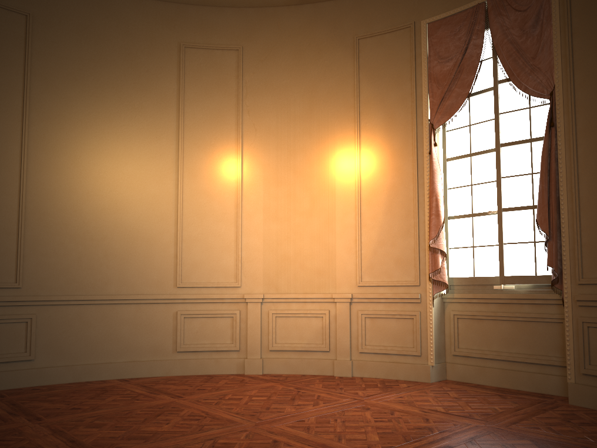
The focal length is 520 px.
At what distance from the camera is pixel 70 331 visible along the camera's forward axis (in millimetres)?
5439

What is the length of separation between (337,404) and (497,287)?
195cm

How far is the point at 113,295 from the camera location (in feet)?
18.4

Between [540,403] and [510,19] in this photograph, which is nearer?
[540,403]

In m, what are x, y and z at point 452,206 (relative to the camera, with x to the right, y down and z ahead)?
(1.61, -0.18, 5.41)

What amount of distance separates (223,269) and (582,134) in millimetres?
3824

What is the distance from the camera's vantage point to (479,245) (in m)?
5.14

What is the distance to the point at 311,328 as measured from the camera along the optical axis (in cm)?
575

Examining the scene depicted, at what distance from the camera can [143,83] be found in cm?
603

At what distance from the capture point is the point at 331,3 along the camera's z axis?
6.13 meters

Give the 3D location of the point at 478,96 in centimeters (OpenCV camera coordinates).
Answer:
(183, -129, 530)

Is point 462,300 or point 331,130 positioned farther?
point 331,130

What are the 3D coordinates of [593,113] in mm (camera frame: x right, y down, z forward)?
(2348, -883, 4098)

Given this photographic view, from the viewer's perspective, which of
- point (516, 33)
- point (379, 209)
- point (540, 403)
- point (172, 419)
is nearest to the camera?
point (172, 419)

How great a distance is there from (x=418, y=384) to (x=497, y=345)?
33.8 inches

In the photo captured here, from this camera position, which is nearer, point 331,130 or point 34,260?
point 34,260

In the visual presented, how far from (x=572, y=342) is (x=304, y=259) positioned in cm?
284

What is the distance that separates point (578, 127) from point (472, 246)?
151cm

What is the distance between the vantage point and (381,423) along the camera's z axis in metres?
3.59

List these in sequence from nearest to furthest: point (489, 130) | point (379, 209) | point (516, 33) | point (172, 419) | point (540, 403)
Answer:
point (172, 419) < point (540, 403) < point (516, 33) < point (489, 130) < point (379, 209)

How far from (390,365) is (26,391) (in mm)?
3523

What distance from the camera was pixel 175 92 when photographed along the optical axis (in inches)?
241

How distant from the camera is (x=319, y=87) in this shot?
6058mm
